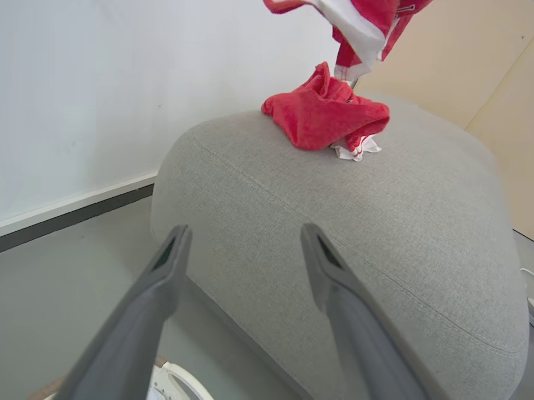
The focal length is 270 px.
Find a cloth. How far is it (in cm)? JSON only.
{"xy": [322, 115], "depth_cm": 36.5}
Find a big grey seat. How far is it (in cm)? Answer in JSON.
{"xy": [407, 206], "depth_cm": 36.4}
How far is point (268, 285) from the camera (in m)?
0.364
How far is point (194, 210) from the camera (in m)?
0.412
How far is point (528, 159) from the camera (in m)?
0.922
